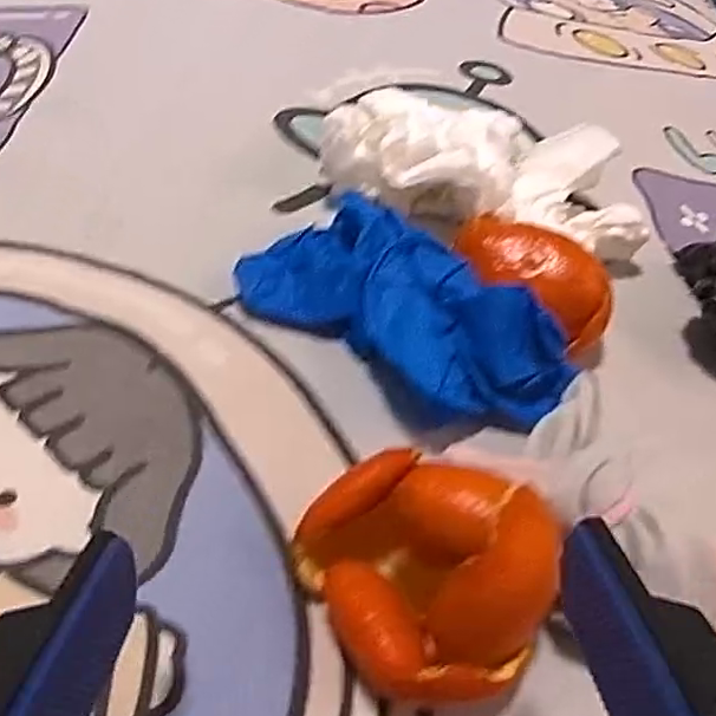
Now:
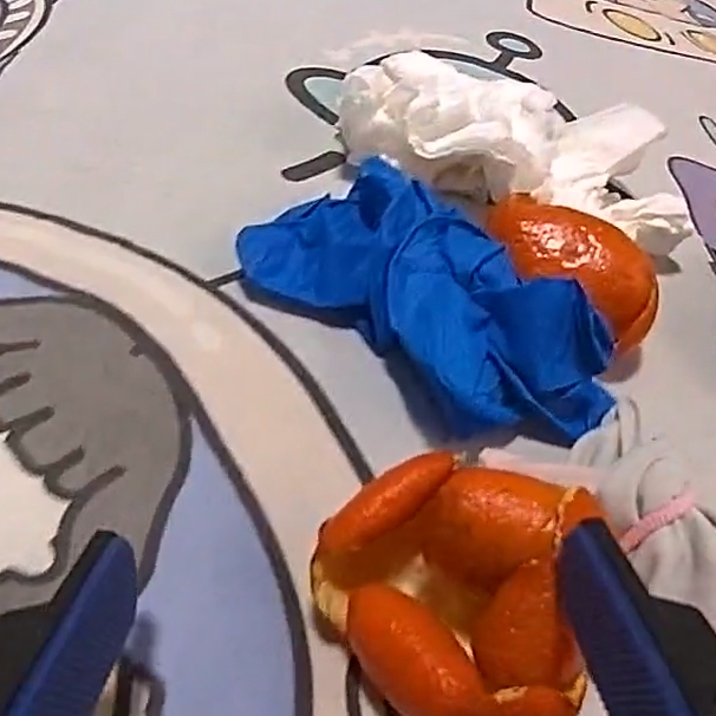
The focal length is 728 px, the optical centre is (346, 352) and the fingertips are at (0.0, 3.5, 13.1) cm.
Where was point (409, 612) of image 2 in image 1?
[376, 586]
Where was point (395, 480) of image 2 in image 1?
[360, 474]
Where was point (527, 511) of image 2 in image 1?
[478, 500]
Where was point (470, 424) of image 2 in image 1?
[443, 415]
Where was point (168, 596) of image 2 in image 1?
[187, 566]
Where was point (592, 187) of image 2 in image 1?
[552, 203]
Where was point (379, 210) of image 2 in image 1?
[355, 237]
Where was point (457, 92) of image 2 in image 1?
[426, 126]
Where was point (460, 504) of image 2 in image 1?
[418, 495]
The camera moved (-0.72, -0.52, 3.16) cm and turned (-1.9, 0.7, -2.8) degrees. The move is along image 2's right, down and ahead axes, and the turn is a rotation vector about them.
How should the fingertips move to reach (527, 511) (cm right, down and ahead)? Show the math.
Same point in image 1: (478, 500)
Lens distortion: too large to triangulate
Depth ≈ 13.1 cm
Right of the camera ≈ 3.4 cm
Down from the camera ≈ 3.0 cm
Offset = (right, down, depth) − fingertips = (3.4, 3.0, 13.1) − (0.0, 3.5, 13.1) = (3.4, -0.5, 0.0) cm
Between the fingers? maybe
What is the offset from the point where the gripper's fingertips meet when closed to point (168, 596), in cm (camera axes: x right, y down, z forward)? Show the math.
Same point in image 1: (187, 566)
Lens distortion: significant, but it mostly cancels in the depth
Corrected for the turn = (187, 566) rotated by (1.9, -0.7, 2.8) degrees = (169, 532)
Disparity in y = 532 − 596 = -64 px
Pixels from centre = 532 − 352 = 180 px
Depth = (focal length × move down − pixels from centre × move ahead) ÷ disparity = (728 × (-0.52) − 180 × 3.16) ÷ (-64) = (-378.56 − 568.8) ÷ (-64) = -947.36 ÷ (-64) = 14.8 cm
Right of the camera ≈ -3.9 cm
Down from the camera ≈ 5.3 cm
Offset = (right, down, depth) − fingertips = (-3.9, 5.3, 14.8) − (0.0, 3.5, 13.1) = (-3.9, 1.8, 1.7) cm
Between the fingers? no
